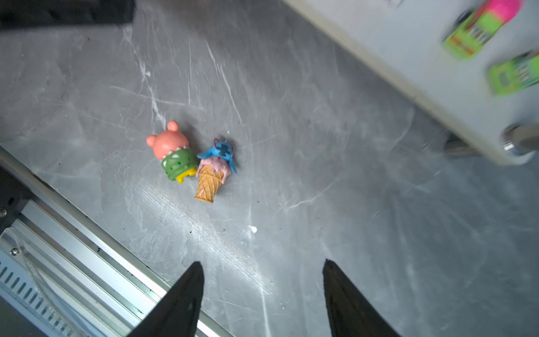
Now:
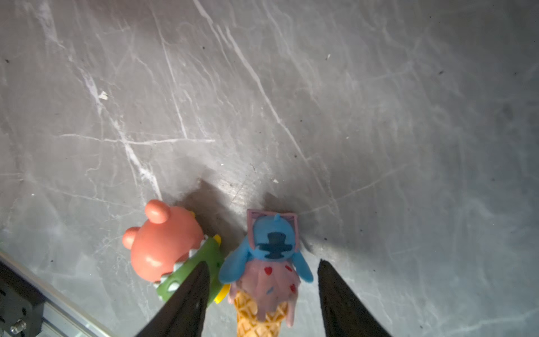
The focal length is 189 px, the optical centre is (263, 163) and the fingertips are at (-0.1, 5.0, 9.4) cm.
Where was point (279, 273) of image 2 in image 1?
[223, 161]
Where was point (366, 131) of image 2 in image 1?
[266, 118]
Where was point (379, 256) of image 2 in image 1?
[265, 171]
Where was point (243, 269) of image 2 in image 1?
[208, 157]
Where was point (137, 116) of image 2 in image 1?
[165, 88]
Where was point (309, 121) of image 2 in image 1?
[246, 109]
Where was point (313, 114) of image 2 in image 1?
[248, 107]
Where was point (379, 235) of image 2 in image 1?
[266, 161]
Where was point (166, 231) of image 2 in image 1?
[175, 135]
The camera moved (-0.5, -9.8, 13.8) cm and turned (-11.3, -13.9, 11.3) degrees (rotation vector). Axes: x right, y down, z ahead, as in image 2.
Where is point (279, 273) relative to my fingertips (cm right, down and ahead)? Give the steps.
In image 1: (223, 161)
Lens distortion: small
Corrected for the turn = (223, 161) rotated by (11.3, 13.9, -11.3) degrees = (266, 127)
Shift in y = 127 − 273 = -146 px
Pixels from centre = 127 − 163 = -36 px
Depth = (focal length × move down − pixels from centre × move ahead) / shift = (189 × (-9.8) − (-36) × 13.8) / (-146) = (-1852.2 − (-496.8)) / (-146) = -1355.4 / (-146) = 9.3 cm
Right of the camera ≈ 0.8 cm
Down from the camera ≈ 5.1 cm
Offset = (right, down, depth) − fingertips = (0.8, 5.1, 9.3) − (-0.1, 5.0, 9.4) = (0.9, 0.1, -0.1) cm
If I closed now, would that point be between the fingertips? yes
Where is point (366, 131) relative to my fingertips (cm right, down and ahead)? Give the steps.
In image 1: (266, 118)
Lens distortion: small
Corrected for the turn = (266, 118) rotated by (11.3, 13.9, -11.3) degrees = (301, 70)
Shift in x = 301 − 366 = -65 px
Pixels from centre = 301 − 263 = 38 px
Depth = (focal length × move right − pixels from centre × move ahead) / shift = (189 × (-0.5) − 38 × 13.8) / (-65) = (-94.5 − 524.4) / (-65) = -618.9 / (-65) = 9.5 cm
Right of the camera = (x − centre x) × depth / focal length = (366 − 263) × 9.5 / 189 = 5.2 cm
Down from the camera = (y − centre y) × depth / focal length = (131 − 163) × 9.5 / 189 = -1.6 cm
Offset = (right, down, depth) − fingertips = (5.2, -1.6, 9.5) − (-0.1, 5.0, 9.4) = (5.3, -6.6, 0.1) cm
If I closed now, would that point be between the fingertips? no
